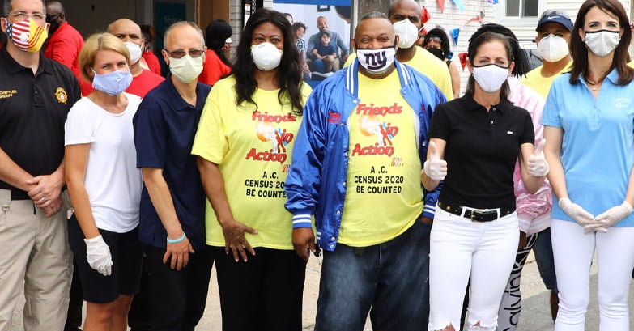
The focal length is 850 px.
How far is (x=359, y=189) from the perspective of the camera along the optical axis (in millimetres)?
4203

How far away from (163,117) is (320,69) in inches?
230

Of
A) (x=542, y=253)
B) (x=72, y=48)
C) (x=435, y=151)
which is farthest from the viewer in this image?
(x=72, y=48)

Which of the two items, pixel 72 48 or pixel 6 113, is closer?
pixel 6 113

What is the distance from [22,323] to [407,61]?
3.07m

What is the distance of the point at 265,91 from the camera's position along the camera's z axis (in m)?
4.35

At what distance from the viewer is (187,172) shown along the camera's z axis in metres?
4.27

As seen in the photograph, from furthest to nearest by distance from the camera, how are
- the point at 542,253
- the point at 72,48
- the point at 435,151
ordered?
1. the point at 72,48
2. the point at 542,253
3. the point at 435,151

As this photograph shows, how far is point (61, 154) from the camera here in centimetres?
419

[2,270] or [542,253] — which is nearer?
[2,270]

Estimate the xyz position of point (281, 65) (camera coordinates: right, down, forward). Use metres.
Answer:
(-0.18, -0.51, 4.38)

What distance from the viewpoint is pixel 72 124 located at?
4063 millimetres

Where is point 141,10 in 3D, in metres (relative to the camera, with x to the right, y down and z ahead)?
(-2.50, -2.20, 12.20)

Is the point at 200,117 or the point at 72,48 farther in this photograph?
the point at 72,48

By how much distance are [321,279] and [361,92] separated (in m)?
0.99

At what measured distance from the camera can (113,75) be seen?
4079 mm

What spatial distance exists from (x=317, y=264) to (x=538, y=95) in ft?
11.5

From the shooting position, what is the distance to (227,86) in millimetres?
4293

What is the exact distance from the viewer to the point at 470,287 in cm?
422

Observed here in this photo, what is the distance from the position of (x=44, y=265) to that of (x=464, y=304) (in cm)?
242

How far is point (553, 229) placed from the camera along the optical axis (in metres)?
4.27

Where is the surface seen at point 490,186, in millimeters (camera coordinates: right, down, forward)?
(820, 100, 4036)

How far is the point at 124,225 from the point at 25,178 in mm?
522
